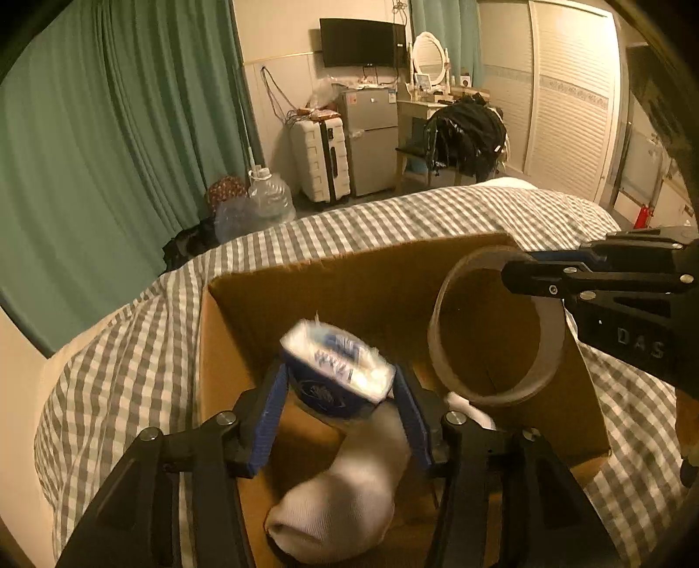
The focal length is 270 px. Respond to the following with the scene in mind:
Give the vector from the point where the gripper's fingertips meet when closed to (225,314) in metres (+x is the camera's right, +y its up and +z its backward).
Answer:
(-0.071, 0.024, -0.022)

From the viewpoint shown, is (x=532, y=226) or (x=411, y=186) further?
(x=411, y=186)

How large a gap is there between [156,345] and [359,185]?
1724 mm

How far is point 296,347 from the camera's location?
0.339ft

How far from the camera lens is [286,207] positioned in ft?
4.898

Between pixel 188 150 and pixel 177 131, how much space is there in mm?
168

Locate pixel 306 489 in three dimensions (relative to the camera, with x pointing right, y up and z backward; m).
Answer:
(-0.019, -0.099, -0.112)

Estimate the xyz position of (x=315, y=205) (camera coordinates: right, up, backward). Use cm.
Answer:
(-18.4, 61.3, -173.8)

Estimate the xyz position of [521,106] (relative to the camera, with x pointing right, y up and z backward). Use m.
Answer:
(1.592, 1.689, -1.528)

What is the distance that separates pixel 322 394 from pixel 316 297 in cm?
8.0

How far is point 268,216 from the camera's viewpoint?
1475mm

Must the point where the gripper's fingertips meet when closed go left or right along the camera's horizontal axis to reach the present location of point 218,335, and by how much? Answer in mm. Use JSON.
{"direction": "left", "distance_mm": 68}

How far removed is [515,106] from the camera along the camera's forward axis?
5.205ft

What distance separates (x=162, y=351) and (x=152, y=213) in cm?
178.1

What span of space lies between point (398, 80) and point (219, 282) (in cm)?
223.4

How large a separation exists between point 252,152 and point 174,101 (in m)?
0.719

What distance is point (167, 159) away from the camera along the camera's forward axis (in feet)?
4.509

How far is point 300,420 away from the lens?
0.189 m

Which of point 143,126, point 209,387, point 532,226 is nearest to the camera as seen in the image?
point 209,387

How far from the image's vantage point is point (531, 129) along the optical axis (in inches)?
62.05

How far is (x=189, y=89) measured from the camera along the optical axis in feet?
3.636

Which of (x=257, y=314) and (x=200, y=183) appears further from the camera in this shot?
(x=200, y=183)

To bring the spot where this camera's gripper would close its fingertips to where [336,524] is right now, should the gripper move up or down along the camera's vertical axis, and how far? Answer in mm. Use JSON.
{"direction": "down", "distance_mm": 69}

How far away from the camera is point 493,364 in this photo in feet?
0.642

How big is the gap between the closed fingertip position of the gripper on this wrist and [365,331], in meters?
0.103

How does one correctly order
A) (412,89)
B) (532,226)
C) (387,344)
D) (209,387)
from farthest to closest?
(412,89), (532,226), (387,344), (209,387)
